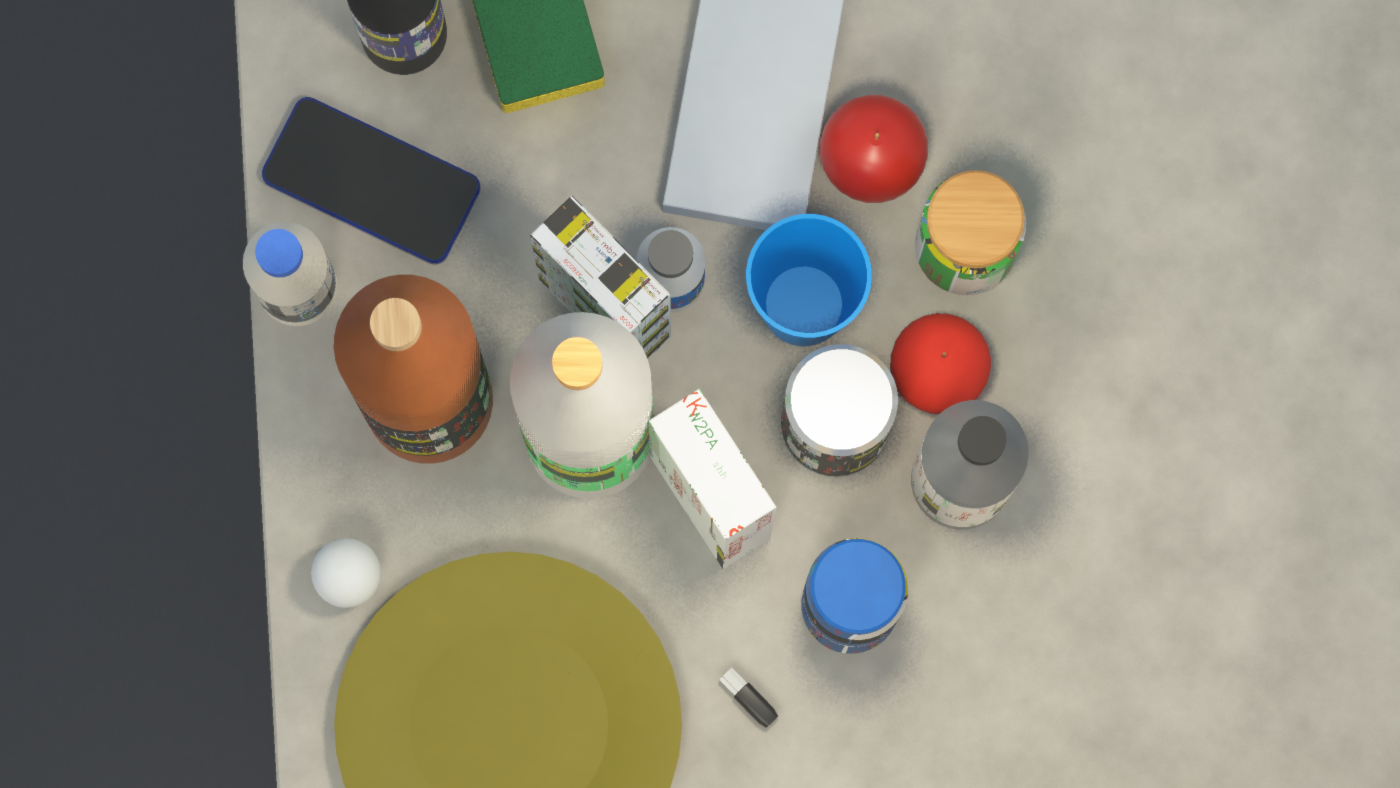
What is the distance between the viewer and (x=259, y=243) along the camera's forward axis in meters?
2.539

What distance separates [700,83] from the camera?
8.726ft

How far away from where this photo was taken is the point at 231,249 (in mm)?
3524

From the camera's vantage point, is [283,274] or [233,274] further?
[233,274]

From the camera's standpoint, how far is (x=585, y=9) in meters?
2.662

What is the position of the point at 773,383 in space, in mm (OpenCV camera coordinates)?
(50, -7, 2656)

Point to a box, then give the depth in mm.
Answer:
(600,275), 2499 mm

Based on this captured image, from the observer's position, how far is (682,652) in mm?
2628

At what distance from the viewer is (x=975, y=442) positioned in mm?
2451

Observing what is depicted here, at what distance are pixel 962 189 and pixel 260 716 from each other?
1.134 meters

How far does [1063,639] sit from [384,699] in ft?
1.506

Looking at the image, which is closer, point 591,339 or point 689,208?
point 591,339

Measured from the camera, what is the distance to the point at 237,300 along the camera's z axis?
351.7 cm

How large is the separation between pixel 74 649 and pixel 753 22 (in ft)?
3.636

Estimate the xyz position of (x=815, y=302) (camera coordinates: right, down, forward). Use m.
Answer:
(0.079, -0.062, 2.660)

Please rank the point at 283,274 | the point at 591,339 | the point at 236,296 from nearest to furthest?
the point at 591,339 → the point at 283,274 → the point at 236,296

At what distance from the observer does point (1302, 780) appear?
2.616 m

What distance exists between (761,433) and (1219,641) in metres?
0.340
